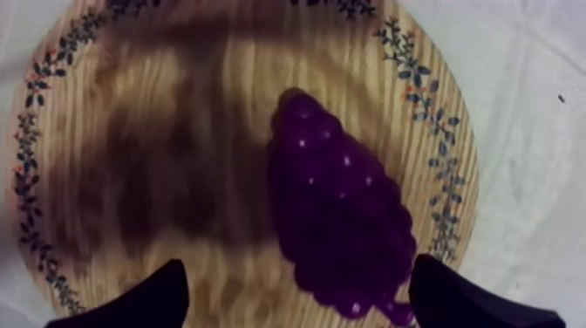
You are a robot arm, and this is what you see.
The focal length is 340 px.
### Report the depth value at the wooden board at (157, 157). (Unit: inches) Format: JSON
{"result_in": 8.0}

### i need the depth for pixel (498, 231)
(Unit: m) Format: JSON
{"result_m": 0.239}

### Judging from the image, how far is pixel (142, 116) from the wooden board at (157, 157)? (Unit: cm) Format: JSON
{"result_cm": 2.8}

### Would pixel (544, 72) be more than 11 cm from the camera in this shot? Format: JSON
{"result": true}

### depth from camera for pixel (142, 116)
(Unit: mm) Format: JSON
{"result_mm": 198}

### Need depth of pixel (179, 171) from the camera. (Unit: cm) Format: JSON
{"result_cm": 20.8}

